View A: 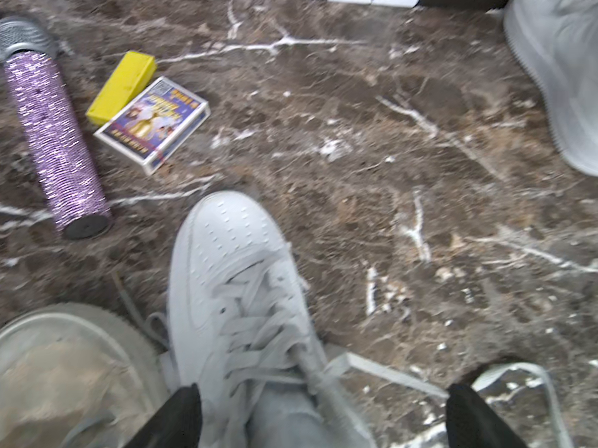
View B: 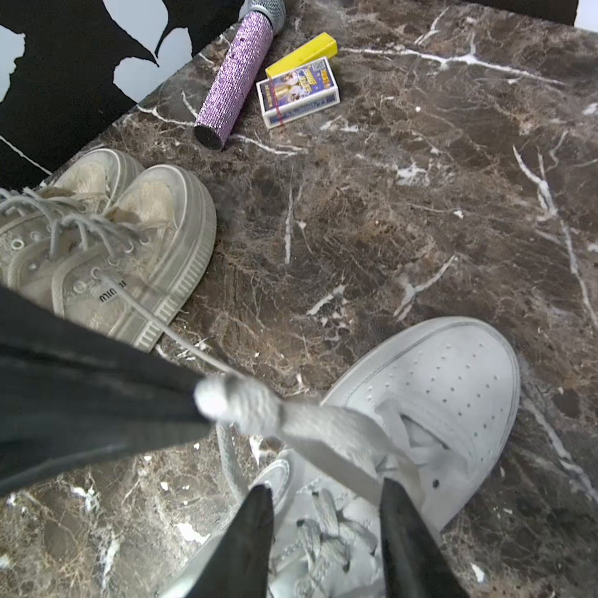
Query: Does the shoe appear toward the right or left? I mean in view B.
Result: right
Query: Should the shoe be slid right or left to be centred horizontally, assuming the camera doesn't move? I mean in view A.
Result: left
